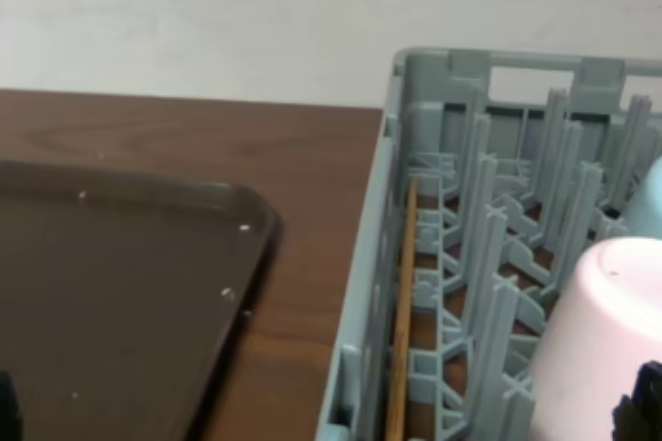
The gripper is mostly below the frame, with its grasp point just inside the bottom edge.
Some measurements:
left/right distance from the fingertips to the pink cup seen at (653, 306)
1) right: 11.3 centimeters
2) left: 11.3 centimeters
1
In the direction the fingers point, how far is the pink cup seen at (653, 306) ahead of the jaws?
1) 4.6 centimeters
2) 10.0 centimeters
2
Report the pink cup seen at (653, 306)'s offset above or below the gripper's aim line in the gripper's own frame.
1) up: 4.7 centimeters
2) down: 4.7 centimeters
2
